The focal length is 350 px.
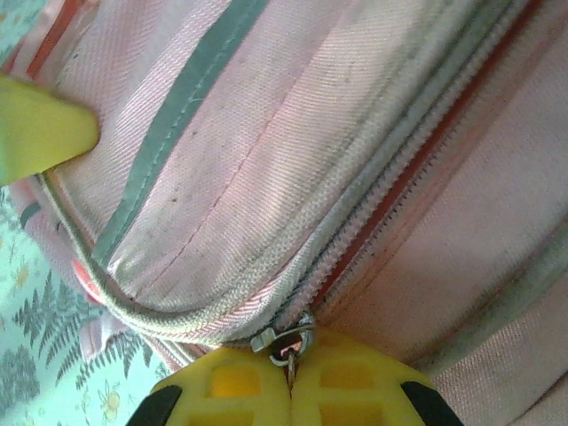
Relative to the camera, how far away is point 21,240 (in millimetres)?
317

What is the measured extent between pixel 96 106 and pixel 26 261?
242 mm

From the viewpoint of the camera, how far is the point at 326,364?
0.071m

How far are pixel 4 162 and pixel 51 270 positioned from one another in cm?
20.9

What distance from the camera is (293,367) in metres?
0.069

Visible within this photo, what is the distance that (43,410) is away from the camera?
248 millimetres

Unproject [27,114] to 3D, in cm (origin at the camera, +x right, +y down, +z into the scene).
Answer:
(-9.1, -3.4, 12.0)

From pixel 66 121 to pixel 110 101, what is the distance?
0.018 meters

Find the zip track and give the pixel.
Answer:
(399, 173)

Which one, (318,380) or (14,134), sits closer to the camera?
(318,380)

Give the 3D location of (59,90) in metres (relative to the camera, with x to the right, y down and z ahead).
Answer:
(-0.099, -0.053, 0.150)

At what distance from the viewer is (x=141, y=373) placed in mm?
226

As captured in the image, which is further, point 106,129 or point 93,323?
point 93,323

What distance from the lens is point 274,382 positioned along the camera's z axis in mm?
64

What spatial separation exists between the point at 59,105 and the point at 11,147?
0.075ft

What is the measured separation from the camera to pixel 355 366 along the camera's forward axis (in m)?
0.070

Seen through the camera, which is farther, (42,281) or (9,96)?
(42,281)

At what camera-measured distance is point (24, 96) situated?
119mm
